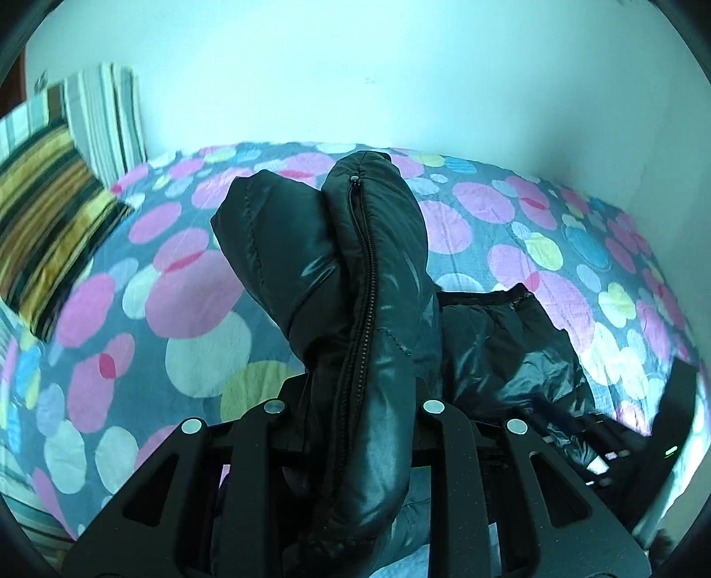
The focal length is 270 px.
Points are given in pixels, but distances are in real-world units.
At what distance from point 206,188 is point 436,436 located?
25.83 inches

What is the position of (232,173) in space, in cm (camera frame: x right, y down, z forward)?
(-30.2, -27.7, 57.9)

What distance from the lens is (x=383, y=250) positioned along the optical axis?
10.0 centimetres

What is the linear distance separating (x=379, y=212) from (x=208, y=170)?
0.69 meters

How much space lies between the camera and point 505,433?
0.06m

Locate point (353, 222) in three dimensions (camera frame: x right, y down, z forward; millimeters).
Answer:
(-1, -26, 109)

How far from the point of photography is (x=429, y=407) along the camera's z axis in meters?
0.08

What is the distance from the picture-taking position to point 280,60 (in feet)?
1.58

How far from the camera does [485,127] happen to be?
23.54 inches

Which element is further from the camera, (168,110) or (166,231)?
(168,110)

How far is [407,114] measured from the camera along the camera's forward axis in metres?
0.60

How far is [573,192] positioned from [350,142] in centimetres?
77.7

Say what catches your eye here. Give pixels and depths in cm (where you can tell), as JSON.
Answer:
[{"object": "bed", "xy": [133, 311], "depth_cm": 31.7}, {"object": "striped cloth", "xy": [107, 116]}, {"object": "zipper", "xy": [371, 285], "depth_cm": 9.2}, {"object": "white wall", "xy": [356, 67], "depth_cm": 50.5}, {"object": "black padded jacket", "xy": [369, 311], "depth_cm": 8.7}]

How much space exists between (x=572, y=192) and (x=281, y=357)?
100.7 centimetres

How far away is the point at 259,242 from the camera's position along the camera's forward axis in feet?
0.37

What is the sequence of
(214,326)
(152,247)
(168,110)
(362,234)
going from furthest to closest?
(168,110) → (152,247) → (214,326) → (362,234)

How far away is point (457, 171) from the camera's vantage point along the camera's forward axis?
25.10 inches

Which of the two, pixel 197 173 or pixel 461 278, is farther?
pixel 197 173
